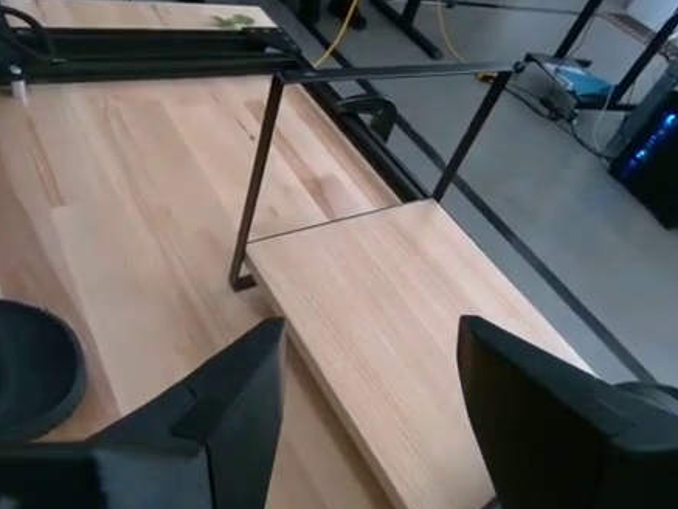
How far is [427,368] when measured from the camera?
1.105 feet

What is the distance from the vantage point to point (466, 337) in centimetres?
10.0

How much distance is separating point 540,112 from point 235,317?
3.16m

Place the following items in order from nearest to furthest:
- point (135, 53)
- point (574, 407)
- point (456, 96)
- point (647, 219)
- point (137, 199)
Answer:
point (574, 407), point (137, 199), point (135, 53), point (647, 219), point (456, 96)

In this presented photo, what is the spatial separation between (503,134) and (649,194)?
0.82 metres

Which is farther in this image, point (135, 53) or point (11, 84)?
point (135, 53)

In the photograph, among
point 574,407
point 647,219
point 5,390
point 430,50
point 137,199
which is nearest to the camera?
point 574,407

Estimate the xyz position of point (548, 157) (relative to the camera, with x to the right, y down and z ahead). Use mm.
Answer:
(1124, -520, 2705)

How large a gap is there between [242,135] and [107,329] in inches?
10.44

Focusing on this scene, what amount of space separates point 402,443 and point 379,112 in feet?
1.38

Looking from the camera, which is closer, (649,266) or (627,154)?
(649,266)

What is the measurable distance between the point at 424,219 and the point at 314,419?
20.1 cm

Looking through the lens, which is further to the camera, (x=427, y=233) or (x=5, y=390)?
(x=427, y=233)

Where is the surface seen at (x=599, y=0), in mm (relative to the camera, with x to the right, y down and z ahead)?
(1646, -1602, 3161)

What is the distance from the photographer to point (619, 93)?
3076 mm

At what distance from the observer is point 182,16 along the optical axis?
651mm

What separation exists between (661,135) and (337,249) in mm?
2815

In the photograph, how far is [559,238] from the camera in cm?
222.6

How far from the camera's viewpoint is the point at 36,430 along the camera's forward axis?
267 mm

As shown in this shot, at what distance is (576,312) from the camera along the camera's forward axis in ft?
6.31

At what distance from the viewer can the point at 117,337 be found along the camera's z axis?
0.33 metres

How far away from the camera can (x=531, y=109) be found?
10.065 feet

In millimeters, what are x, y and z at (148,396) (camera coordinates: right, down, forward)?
(-120, 89, 313)
